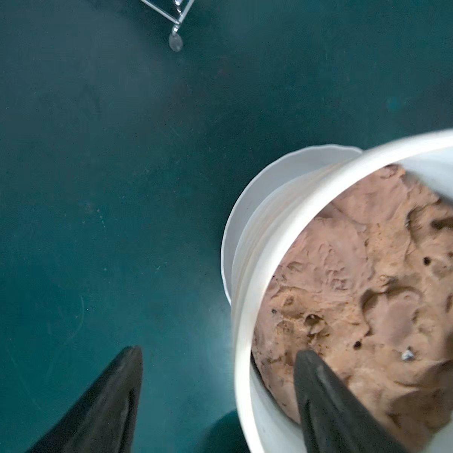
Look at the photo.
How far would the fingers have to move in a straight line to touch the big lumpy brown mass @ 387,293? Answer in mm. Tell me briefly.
The distance from the fingertips to the big lumpy brown mass @ 387,293 is 129 millimetres.
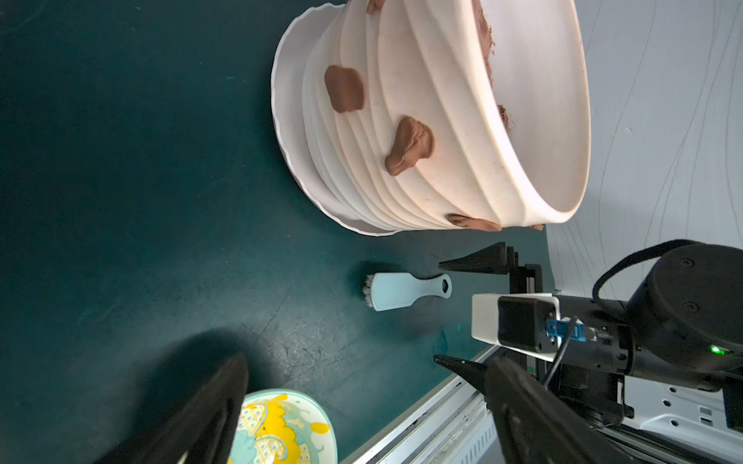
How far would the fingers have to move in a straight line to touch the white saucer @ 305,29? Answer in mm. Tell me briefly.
The distance from the fingertips to the white saucer @ 305,29 is 251 millimetres.
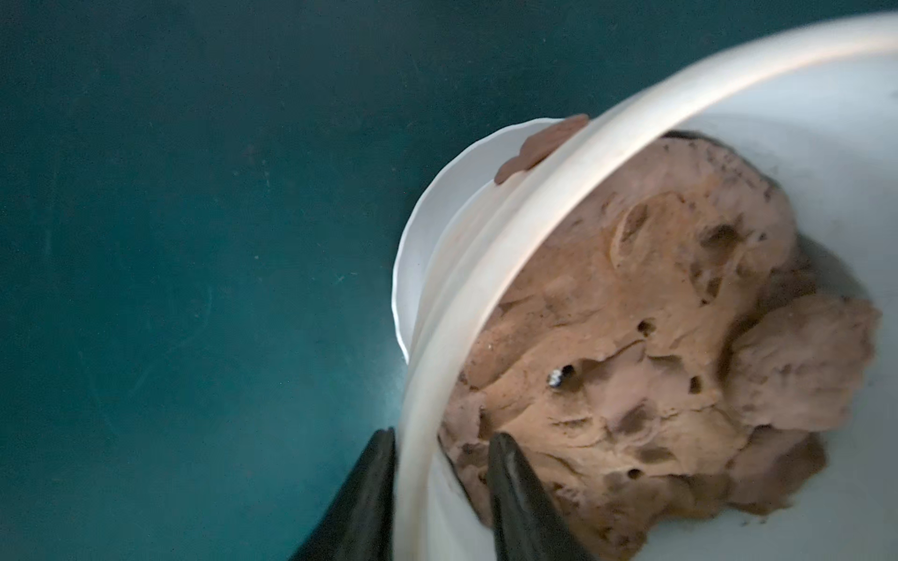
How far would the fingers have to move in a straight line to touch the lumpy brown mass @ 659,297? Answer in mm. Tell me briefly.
The distance from the fingertips to the lumpy brown mass @ 659,297 is 88 millimetres.
